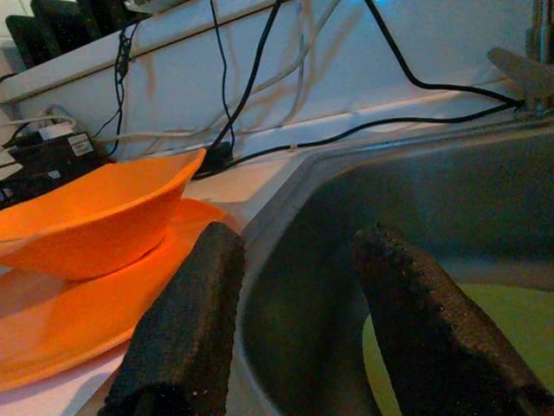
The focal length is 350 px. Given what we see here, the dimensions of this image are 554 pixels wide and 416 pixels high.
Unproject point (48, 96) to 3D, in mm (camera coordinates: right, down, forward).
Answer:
(-450, -210, 677)

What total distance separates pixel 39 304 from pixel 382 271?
0.858 ft

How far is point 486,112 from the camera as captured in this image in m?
0.413

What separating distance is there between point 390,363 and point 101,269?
233mm

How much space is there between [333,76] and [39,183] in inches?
20.29

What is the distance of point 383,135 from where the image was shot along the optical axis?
45.9 centimetres

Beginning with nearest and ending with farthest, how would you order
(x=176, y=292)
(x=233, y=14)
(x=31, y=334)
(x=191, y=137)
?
(x=176, y=292) → (x=31, y=334) → (x=233, y=14) → (x=191, y=137)

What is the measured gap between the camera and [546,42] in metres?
0.347

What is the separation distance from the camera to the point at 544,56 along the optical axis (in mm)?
351

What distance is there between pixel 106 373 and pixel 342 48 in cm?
44.6

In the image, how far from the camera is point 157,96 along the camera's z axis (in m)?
0.579

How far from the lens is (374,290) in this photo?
3.59 inches

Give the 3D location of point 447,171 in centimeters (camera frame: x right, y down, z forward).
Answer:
(19.0, -3.6, 38.3)

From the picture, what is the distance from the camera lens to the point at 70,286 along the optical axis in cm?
26.2

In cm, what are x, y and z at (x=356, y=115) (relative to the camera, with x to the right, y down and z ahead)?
(11.3, -12.3, 48.7)

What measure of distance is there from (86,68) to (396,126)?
522mm

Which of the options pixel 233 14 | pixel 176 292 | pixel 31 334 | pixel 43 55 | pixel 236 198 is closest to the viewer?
pixel 176 292

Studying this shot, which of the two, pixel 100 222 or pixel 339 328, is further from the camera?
pixel 339 328

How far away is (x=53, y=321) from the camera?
22.2 centimetres

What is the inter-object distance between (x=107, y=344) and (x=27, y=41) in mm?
777

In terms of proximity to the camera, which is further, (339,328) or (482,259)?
(482,259)

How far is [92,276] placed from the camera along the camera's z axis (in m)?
0.258
